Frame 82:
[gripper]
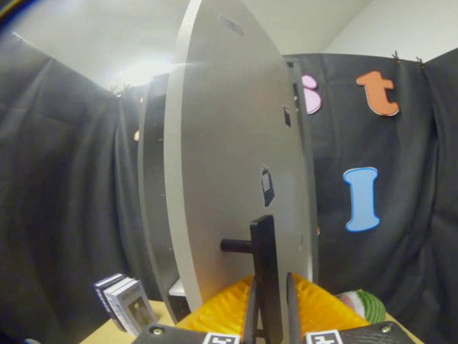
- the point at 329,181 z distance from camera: 850mm
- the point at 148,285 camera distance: 861mm
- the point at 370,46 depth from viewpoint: 1171mm
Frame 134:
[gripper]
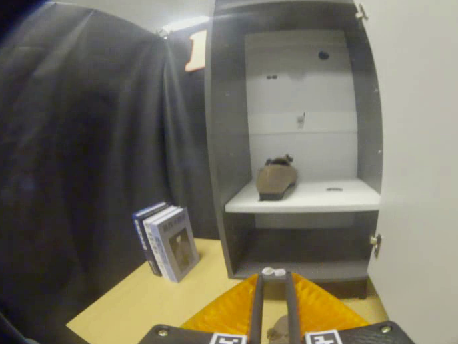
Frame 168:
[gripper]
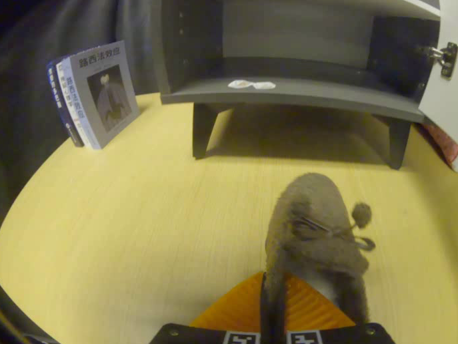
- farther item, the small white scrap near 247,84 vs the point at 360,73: the point at 360,73
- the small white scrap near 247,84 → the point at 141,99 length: 445mm
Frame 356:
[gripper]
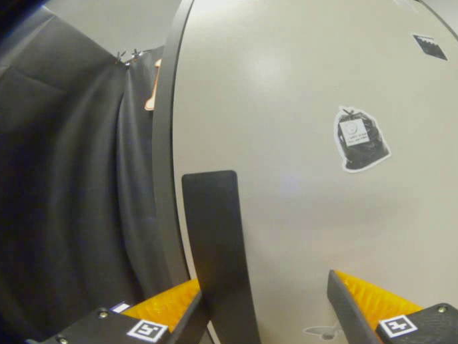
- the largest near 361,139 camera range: 126mm
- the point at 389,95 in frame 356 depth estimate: 124mm
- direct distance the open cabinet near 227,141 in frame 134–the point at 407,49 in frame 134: 410mm
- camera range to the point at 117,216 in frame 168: 272mm
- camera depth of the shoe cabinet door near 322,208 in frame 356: 128mm
